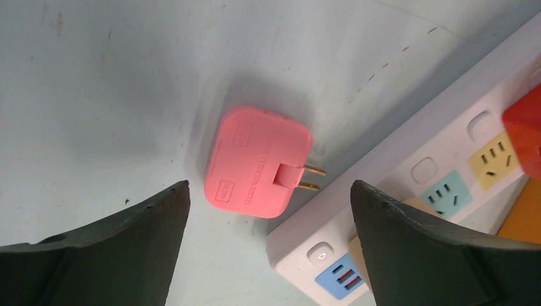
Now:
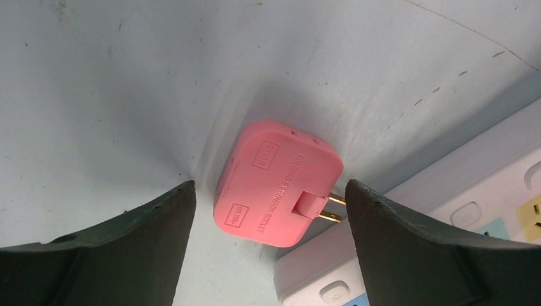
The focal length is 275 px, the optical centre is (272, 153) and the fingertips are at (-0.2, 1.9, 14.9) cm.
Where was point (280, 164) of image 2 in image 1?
[256, 140]
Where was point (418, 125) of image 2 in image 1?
[375, 97]
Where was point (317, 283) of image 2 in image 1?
[303, 245]
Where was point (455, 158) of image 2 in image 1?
[411, 123]
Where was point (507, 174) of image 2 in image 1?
[452, 129]
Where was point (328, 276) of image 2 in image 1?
[312, 238]
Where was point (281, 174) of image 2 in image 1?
[259, 150]
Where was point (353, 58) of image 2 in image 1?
[309, 45]
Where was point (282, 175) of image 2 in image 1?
[260, 150]
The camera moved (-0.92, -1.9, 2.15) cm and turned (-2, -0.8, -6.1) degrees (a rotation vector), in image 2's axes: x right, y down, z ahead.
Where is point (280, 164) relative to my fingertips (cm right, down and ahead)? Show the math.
Same point in image 1: (256, 140)
Lens distortion: small
With the camera's turn undone = (256, 140) rotated by (2, 0.8, 6.1) degrees = (262, 129)
Parallax in y = 129 - 164 = -35 px
Pixels from centre = 129 - 153 = -24 px
Depth = (focal length * move down - pixels from centre * move ahead) / parallax = (275 * (-1.9) - (-24) * 2.15) / (-35) = (-522.5 - (-51.6)) / (-35) = -470.9 / (-35) = 13.5 cm
Right of the camera = (x - centre x) * depth / focal length = (280 - 272) * 13.5 / 275 = 0.4 cm
Down from the camera = (y - centre y) * depth / focal length = (164 - 153) * 13.5 / 275 = 0.5 cm
Offset = (right, down, depth) - fingertips = (0.4, 0.5, 13.5) - (-0.2, 1.9, 14.9) = (0.6, -1.4, -1.4) cm
Is that point where the fingertips would close? no
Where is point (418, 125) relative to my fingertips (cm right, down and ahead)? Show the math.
Same point in image 1: (375, 97)
Lens distortion: small
With the camera's turn undone = (375, 97) rotated by (2, 0.8, 6.1) degrees = (386, 98)
Parallax in x = 386 - 418 = -32 px
Pixels from centre = 386 - 272 = 114 px
Depth = (focal length * move right - pixels from centre * move ahead) / parallax = (275 * (-0.92) - 114 * 2.15) / (-32) = (-253 - 245.1) / (-32) = -498.1 / (-32) = 15.6 cm
Right of the camera = (x - centre x) * depth / focal length = (418 - 272) * 15.6 / 275 = 8.3 cm
Down from the camera = (y - centre y) * depth / focal length = (125 - 153) * 15.6 / 275 = -1.6 cm
Offset = (right, down, depth) - fingertips = (8.3, -1.6, 15.6) - (-0.2, 1.9, 14.9) = (8.5, -3.5, 0.7) cm
Is that point where the fingertips would close? no
